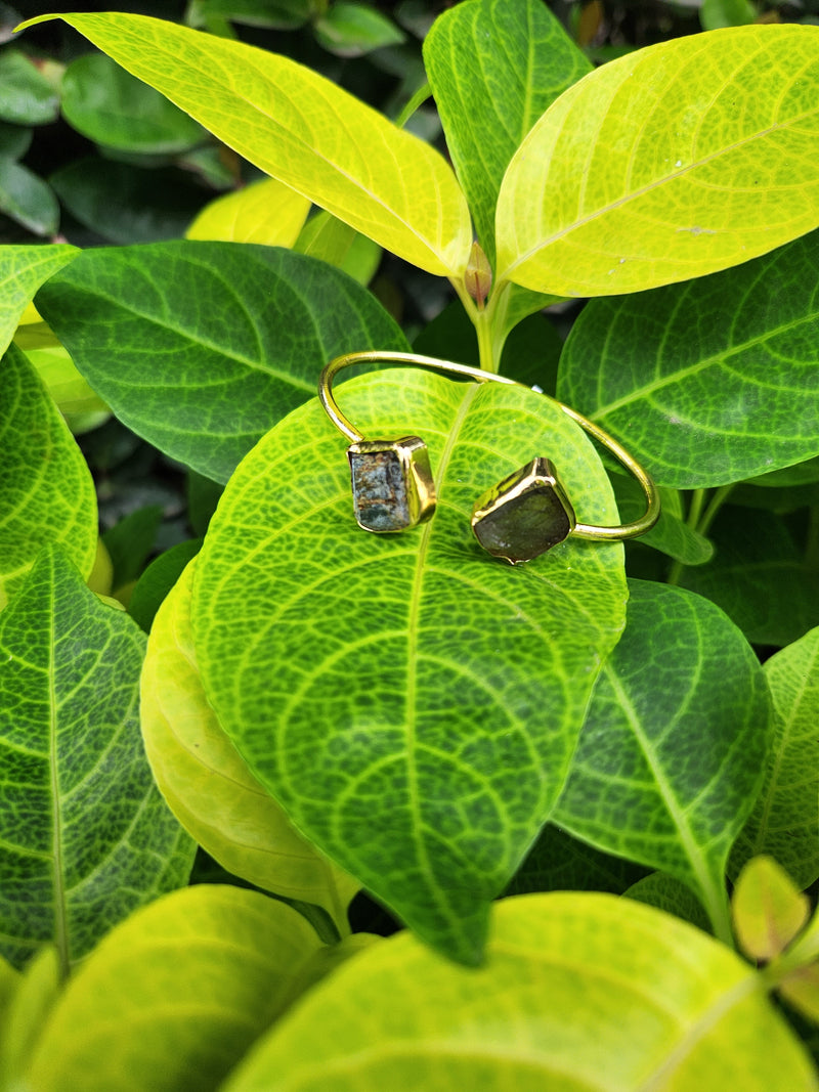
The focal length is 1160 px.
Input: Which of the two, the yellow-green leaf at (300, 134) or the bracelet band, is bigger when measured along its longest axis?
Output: The yellow-green leaf.
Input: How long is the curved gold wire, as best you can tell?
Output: 69 mm.
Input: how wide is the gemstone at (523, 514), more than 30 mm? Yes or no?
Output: No.
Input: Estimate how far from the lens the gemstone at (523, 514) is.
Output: 191 mm.
